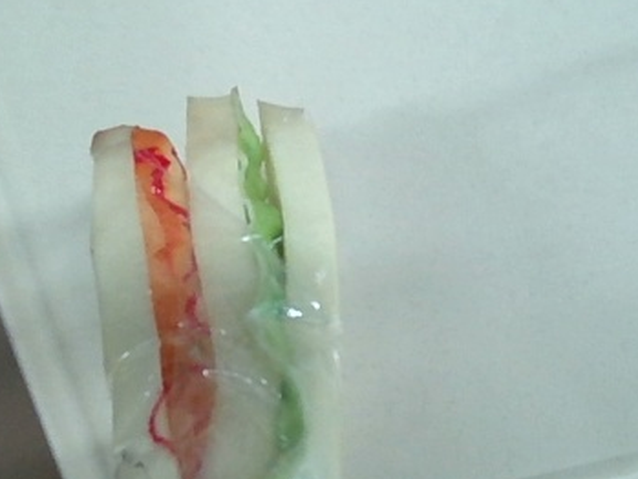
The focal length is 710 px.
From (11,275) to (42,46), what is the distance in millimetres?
77

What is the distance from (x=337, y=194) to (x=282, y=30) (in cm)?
5.6

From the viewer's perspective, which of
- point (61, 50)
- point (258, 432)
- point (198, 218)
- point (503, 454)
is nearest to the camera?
point (258, 432)

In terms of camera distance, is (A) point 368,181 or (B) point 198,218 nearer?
(B) point 198,218

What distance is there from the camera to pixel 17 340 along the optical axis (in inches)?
9.64

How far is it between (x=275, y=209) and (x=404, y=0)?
0.11m

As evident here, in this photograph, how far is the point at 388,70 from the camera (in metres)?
0.23

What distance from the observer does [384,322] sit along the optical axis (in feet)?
0.81

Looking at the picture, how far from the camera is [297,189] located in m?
0.15

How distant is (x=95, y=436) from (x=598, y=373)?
0.18 metres

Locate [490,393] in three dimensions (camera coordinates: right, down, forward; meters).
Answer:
(0.061, 0.055, 0.250)

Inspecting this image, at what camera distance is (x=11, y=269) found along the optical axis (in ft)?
0.79

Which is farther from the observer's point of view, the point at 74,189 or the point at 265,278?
the point at 74,189

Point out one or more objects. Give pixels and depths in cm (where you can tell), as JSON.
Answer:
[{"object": "clear-wrapped triangular sandwich wedge", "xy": [220, 381]}, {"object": "cream tray", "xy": [589, 161], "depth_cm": 23.7}]

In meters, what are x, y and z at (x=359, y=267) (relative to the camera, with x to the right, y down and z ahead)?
(0.014, 0.010, 0.243)

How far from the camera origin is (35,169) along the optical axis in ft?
0.78

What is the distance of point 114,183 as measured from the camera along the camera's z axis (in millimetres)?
149

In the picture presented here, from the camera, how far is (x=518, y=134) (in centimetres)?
23.6
